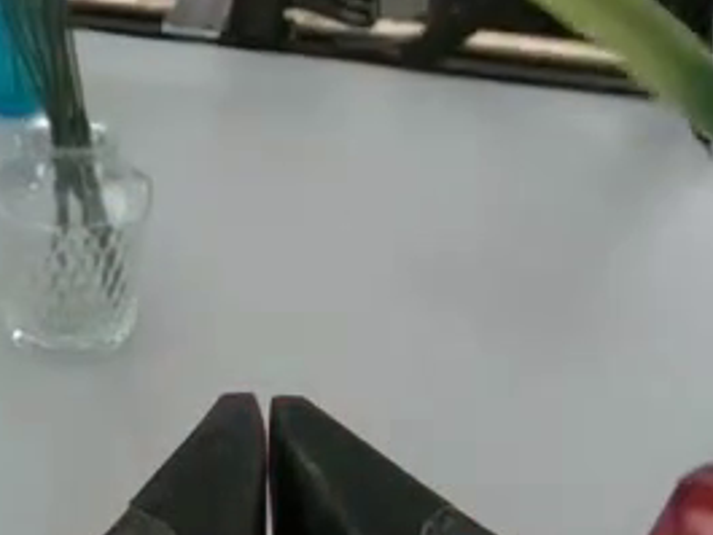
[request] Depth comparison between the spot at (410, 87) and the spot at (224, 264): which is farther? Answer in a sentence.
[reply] Of the pair the spot at (410, 87) and the spot at (224, 264), the one farther out is the spot at (410, 87).
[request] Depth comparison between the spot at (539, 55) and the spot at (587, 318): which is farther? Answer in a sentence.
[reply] Of the pair the spot at (539, 55) and the spot at (587, 318), the one farther out is the spot at (539, 55).
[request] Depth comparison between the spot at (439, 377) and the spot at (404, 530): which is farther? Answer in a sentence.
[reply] Of the pair the spot at (439, 377) and the spot at (404, 530), the one farther out is the spot at (439, 377).
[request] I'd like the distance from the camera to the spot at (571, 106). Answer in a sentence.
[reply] Looking through the camera, the spot at (571, 106) is about 810 mm away.
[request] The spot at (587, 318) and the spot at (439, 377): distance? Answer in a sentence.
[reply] The Euclidean distance from the spot at (587, 318) to the spot at (439, 377) measures 115 mm.
